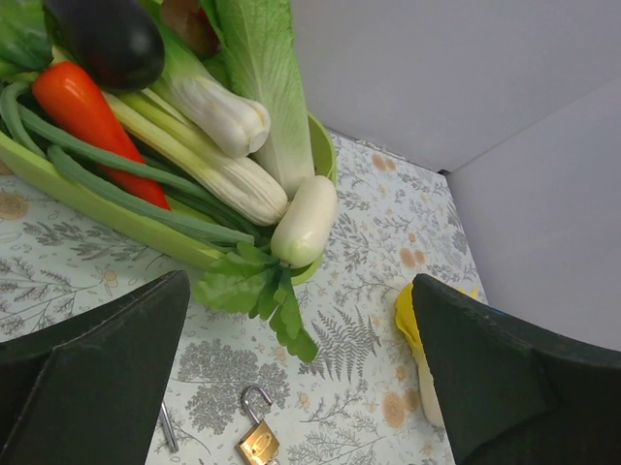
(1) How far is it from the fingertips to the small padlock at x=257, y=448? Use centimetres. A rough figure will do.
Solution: My estimate: 30 cm.
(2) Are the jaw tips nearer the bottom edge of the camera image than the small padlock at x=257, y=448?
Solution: No.
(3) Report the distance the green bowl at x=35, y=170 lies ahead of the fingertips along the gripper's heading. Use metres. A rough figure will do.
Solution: About 0.15 m along the axis.
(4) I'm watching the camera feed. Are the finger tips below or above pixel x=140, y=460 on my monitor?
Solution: The finger tips appear above pixel x=140, y=460 in the shot.
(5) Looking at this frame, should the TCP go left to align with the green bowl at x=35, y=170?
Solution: Yes.
